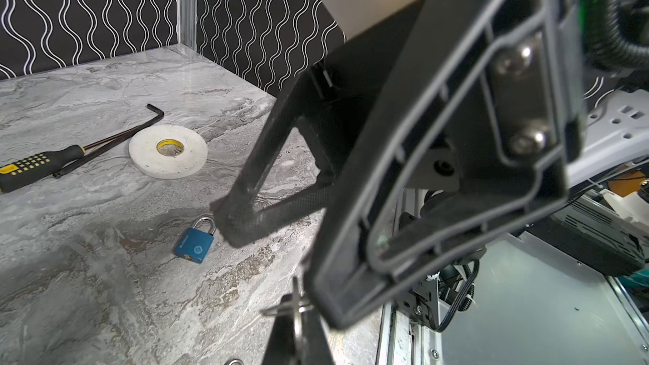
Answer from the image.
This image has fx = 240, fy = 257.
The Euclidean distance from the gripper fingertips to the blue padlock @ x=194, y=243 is 259 mm.
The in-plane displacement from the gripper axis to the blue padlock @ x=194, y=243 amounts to 135 mm left and 128 mm down.
